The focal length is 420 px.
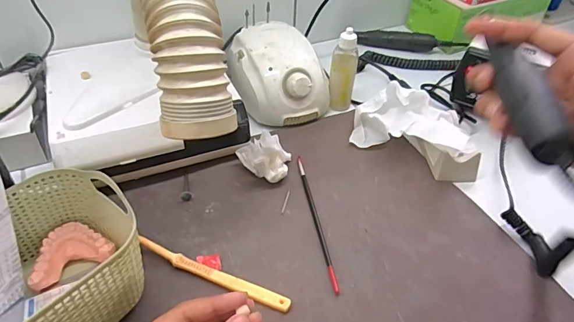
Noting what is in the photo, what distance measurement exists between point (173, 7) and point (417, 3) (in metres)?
0.52

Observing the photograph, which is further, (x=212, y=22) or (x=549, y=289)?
(x=549, y=289)

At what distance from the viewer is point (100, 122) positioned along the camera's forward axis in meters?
0.42

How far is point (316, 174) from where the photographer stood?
0.46 meters

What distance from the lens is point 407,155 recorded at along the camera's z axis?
1.614 ft

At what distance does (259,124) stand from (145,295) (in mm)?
245

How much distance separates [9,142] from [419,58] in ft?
1.80

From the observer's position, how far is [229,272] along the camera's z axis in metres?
0.37

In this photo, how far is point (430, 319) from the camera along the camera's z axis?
1.121ft

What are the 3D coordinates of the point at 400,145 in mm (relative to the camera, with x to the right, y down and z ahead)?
(137, -19, 504)

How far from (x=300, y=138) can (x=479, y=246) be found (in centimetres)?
22.3

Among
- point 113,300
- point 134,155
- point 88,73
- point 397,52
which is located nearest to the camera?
point 113,300

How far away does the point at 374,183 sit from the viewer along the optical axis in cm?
45.7

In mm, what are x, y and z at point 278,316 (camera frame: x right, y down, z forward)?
(-7, 126, 339)

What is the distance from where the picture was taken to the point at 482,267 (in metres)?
0.38

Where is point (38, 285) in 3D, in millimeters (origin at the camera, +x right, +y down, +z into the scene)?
(-191, 96, 322)

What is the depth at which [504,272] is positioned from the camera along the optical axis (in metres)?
0.38

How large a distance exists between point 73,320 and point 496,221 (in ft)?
1.25

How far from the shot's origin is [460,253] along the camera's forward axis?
389 mm

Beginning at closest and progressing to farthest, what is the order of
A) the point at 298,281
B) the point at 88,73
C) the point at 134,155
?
the point at 298,281
the point at 134,155
the point at 88,73

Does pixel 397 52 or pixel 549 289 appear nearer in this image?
pixel 549 289

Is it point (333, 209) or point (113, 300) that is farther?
point (333, 209)

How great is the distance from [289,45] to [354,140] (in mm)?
144
